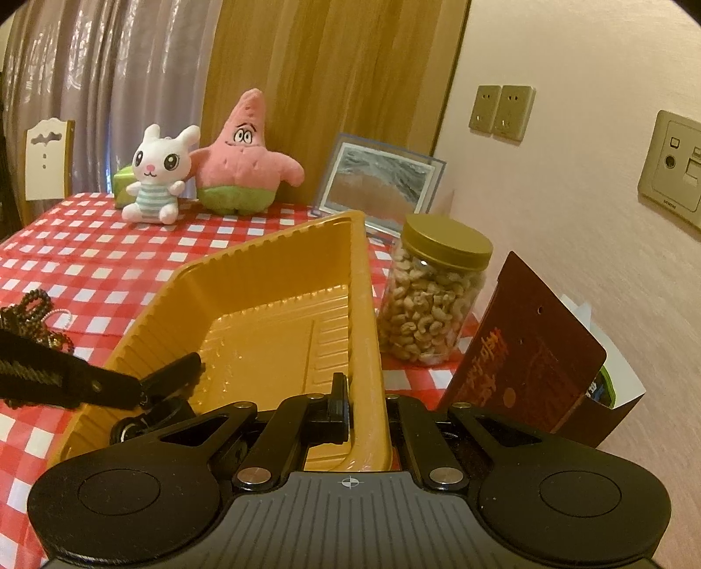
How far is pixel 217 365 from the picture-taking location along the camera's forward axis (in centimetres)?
24.4

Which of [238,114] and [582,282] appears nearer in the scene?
[582,282]

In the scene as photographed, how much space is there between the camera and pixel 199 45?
3.301 ft

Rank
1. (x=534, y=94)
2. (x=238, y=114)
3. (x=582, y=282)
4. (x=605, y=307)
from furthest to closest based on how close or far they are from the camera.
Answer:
(x=238, y=114)
(x=534, y=94)
(x=582, y=282)
(x=605, y=307)

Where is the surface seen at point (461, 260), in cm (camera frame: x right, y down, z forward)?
(9.6, -3.7, 27.3)

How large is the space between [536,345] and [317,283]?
0.193 metres

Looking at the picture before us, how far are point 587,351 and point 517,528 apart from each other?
0.353 feet

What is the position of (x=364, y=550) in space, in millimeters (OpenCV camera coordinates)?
(2, 36, 38)

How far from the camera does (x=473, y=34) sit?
0.445 m

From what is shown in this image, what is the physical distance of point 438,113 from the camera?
590 mm

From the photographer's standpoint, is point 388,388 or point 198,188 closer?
point 388,388

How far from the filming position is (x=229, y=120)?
20.18 inches

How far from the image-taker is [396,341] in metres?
0.332

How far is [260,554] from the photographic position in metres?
0.036

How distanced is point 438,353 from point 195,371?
0.233 m

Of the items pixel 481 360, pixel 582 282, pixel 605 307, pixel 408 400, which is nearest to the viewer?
pixel 408 400

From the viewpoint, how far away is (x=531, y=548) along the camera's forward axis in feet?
0.108

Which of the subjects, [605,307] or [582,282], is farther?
[582,282]

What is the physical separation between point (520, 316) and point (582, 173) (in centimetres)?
21.9

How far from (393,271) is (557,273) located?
0.180m

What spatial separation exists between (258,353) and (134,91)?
5.307 feet

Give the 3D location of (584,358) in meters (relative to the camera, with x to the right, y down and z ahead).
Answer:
(0.102, 0.024, 0.115)

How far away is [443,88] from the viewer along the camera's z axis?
55.8cm
